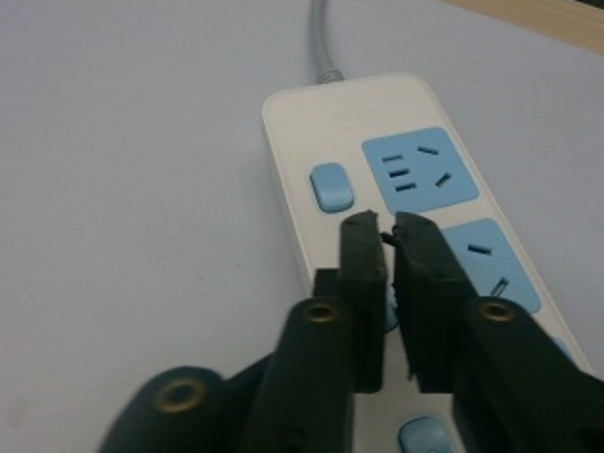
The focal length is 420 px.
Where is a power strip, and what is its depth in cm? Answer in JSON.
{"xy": [371, 153], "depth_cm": 15.1}
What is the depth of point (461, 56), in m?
0.233
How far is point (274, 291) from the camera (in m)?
0.152
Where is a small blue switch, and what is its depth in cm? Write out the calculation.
Location: (327, 174)
Edges: (316, 192), (349, 181)
Apparent size = √((349 − 316)² + (192 − 181)²) = 35 px
Physical size ≈ 1.2 cm
Depth = focal length × physical size ÷ apparent size = 420 × 1.2 ÷ 35 = 14.4 cm
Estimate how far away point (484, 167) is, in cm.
19.2
